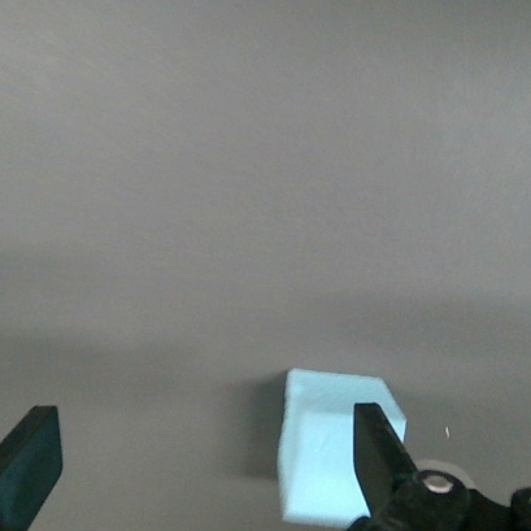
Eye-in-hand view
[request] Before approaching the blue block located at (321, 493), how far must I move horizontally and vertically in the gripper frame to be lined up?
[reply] Right by 0.052 m, down by 0.074 m
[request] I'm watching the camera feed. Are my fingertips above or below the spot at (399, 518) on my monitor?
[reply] Above
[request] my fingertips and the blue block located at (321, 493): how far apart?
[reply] About 0.126 m
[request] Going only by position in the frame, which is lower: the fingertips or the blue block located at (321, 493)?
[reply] The blue block located at (321, 493)
